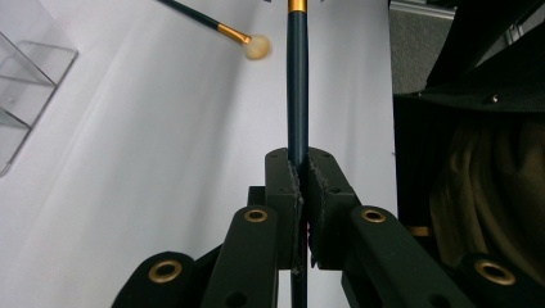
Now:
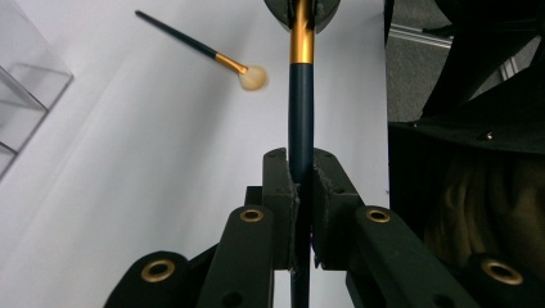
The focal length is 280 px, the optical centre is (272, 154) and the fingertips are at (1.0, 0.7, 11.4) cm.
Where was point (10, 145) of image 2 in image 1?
[24, 120]
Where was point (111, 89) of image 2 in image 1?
[116, 63]
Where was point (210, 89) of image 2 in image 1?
[214, 60]
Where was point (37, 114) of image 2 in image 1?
[47, 90]
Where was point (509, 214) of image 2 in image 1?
[516, 175]
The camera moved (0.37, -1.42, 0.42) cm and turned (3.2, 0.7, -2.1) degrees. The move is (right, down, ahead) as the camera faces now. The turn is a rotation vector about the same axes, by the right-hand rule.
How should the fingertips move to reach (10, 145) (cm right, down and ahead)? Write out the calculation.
Same point in image 1: (24, 120)
Lens distortion: small
Corrected for the turn = (24, 120) rotated by (-3.2, -0.7, 2.1) degrees = (21, 126)
Disparity in y = 126 − 145 = -19 px
Pixels from centre = 126 − 154 = -28 px
Depth = (focal length × move down − pixels from centre × move ahead) / disparity = (280 × (-1.42) − (-28) × 0.42) / (-19) = (-397.6 − (-11.76)) / (-19) = -385.84 / (-19) = 20.3 cm
Right of the camera ≈ -19.2 cm
Down from the camera ≈ -0.6 cm
From the fingertips = (right, down, depth) − fingertips = (-19.2, -0.6, 20.3) − (1.0, 0.7, 11.4) = (-20.2, -1.3, 8.9) cm
Is that point where the fingertips would close? no
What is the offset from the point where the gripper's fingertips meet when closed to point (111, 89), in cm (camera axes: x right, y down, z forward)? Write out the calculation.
Same point in image 1: (116, 63)
Lens distortion: small
Corrected for the turn = (116, 63) rotated by (-3.2, -0.7, 2.1) degrees = (117, 74)
Disparity in y = 74 − 89 = -15 px
Pixels from centre = 74 − 154 = -80 px
Depth = (focal length × move down − pixels from centre × move ahead) / disparity = (280 × (-1.42) − (-80) × 0.42) / (-15) = (-397.6 − (-33.6)) / (-15) = -364 / (-15) = 24.3 cm
Right of the camera = (x − centre x) × depth / focal length = (111 − 272) × 24.3 / 280 = -14.0 cm
Down from the camera = (y − centre y) × depth / focal length = (89 − 154) × 24.3 / 280 = -5.6 cm
From the fingertips = (right, down, depth) − fingertips = (-14.0, -5.6, 24.3) − (1.0, 0.7, 11.4) = (-15.0, -6.3, 12.9) cm
Is that point where the fingertips would close? no
